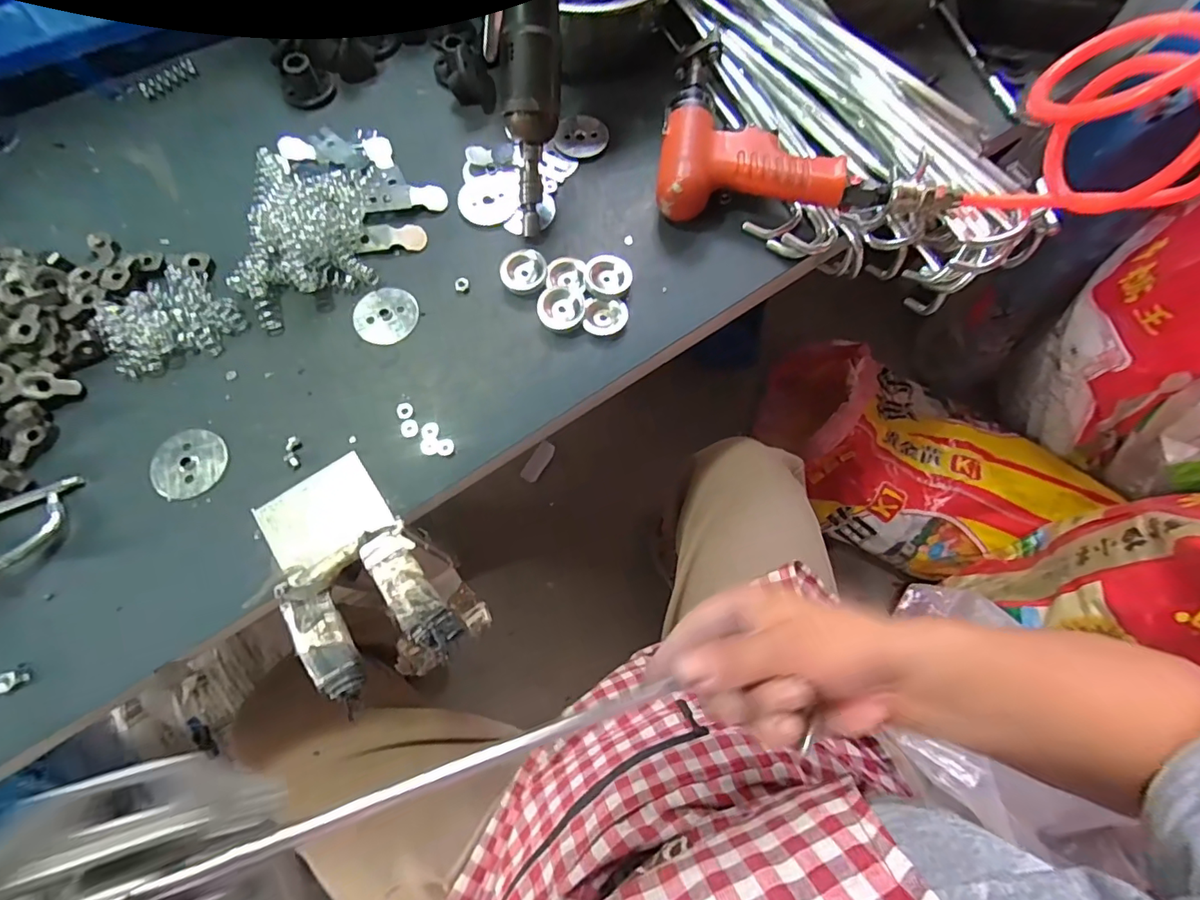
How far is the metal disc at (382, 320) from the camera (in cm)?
37.6
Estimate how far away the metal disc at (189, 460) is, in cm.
33.5
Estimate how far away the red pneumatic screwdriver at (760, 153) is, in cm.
41.2
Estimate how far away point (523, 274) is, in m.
0.379
